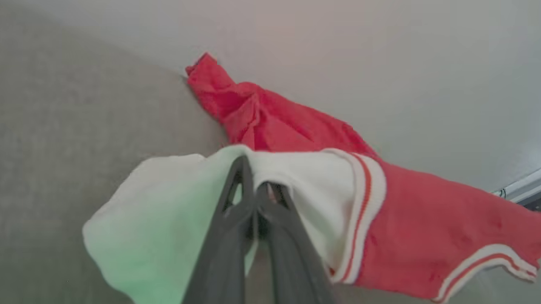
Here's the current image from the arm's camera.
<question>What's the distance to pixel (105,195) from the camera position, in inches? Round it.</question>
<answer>Looks like 7 in.</answer>
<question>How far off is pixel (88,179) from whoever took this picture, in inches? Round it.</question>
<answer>Looks like 7 in.</answer>
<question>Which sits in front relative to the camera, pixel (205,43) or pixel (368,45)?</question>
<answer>Pixel (205,43), by the look of it.</answer>
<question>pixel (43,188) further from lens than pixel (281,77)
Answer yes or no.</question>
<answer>No</answer>
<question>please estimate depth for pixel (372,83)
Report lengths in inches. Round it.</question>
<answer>Maybe 21 in.</answer>
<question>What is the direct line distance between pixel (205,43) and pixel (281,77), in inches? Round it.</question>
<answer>Roughly 5 in in a straight line.</answer>
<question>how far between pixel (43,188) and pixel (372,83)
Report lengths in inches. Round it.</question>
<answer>~20 in</answer>
